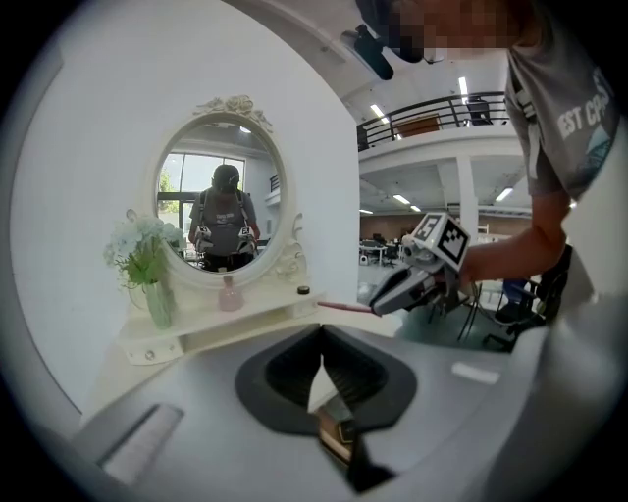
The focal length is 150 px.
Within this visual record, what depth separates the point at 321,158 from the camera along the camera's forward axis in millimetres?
780

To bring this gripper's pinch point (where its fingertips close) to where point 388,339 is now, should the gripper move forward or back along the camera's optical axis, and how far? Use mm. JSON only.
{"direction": "back", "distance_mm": 39}

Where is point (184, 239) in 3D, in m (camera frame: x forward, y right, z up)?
(0.388, -0.441, 0.045)

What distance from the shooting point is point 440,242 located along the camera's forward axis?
0.553ft

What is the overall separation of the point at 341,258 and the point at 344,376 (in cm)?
94.9

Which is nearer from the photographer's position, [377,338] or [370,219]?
[377,338]

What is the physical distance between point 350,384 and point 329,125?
118.6 cm

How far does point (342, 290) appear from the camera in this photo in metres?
1.053

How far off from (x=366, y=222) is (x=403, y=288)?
458.1 cm

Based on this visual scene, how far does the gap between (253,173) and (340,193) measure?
23.34 inches

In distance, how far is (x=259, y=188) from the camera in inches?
22.80

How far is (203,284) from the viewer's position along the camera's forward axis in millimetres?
409

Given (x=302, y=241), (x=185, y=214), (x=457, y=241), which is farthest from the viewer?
(x=302, y=241)

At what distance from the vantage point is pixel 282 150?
1.874 feet

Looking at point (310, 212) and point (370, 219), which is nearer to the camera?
point (310, 212)

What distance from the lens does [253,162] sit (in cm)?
53.8

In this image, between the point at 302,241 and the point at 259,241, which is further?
the point at 302,241

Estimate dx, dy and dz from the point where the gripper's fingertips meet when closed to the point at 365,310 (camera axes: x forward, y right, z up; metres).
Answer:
(0.121, 0.068, -0.041)

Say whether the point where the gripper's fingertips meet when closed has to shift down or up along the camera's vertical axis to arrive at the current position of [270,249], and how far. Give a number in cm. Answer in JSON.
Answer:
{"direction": "up", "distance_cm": 6.9}

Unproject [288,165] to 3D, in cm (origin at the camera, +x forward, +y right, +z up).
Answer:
(60.7, -13.8, 40.1)

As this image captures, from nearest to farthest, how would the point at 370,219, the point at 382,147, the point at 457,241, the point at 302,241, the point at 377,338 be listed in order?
the point at 377,338 → the point at 457,241 → the point at 302,241 → the point at 382,147 → the point at 370,219

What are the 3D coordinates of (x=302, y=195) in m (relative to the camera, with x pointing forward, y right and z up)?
(0.703, -0.082, 0.287)

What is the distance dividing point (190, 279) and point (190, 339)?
187 millimetres

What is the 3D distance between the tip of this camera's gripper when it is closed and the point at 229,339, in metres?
0.444

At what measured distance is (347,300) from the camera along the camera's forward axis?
44.29 inches

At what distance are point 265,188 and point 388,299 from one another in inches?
24.64

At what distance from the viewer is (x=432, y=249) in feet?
0.559
